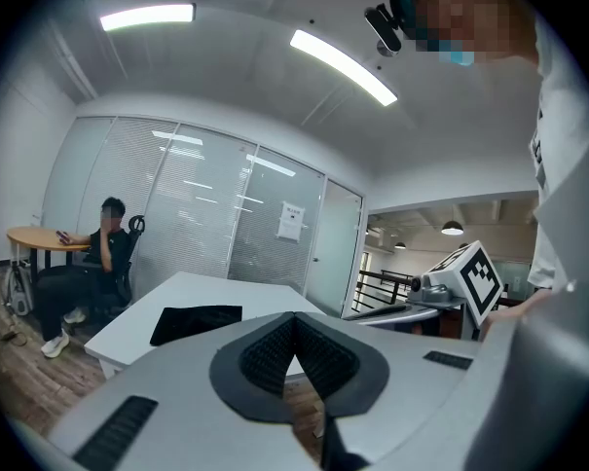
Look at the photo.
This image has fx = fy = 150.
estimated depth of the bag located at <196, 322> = 37.8cm
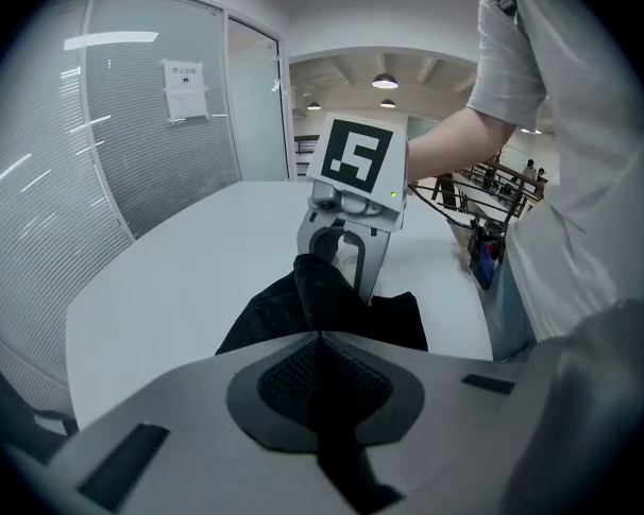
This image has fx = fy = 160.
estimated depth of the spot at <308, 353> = 9.3cm
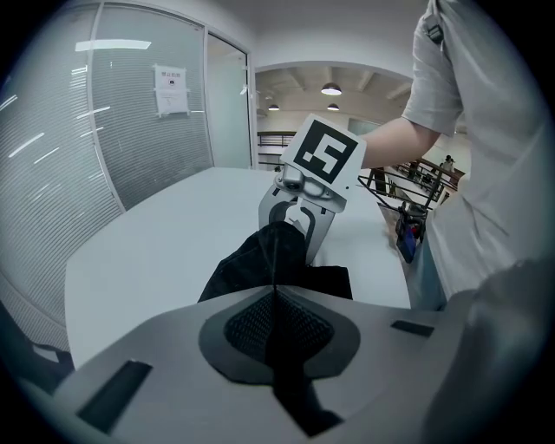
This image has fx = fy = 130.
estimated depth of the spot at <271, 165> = 228.0cm
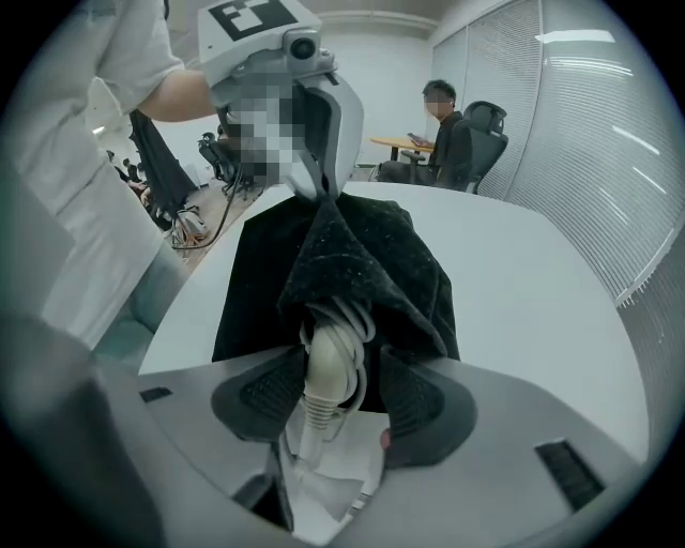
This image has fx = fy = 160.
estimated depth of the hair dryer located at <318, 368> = 7.7cm
